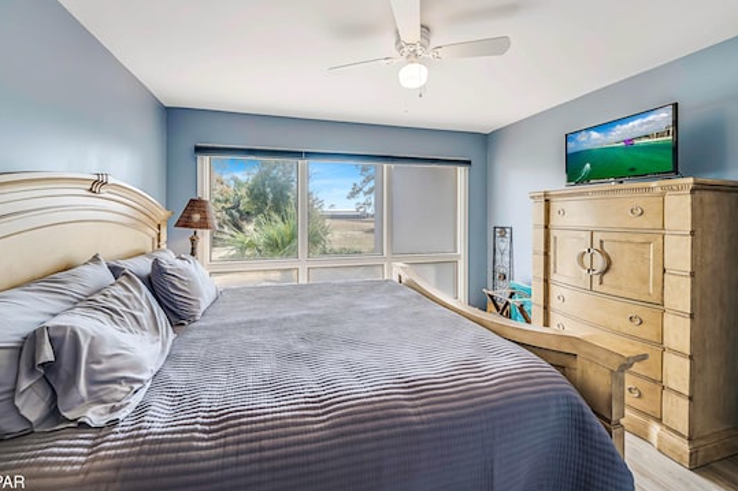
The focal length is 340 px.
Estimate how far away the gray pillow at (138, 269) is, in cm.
179.1
